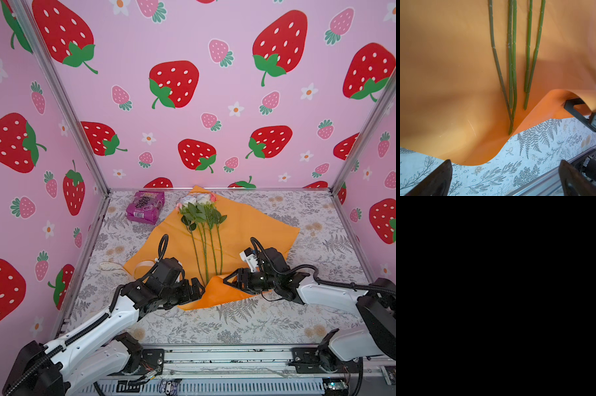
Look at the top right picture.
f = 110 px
my fingertips and the paper near (421, 68): how far apart, in inches? Round it. Say it as you would aloud. five inches
How far is the stems near (512, 68) beyond where the jaws currently end, along the gripper axis, in inches? Round it. Say it as you would aloud. five inches
Could you tell me the side and height adjustment to line the gripper up with the stems near (512, 68), in inches? Round it. Say it as you would aloud. right zero inches, then up two inches
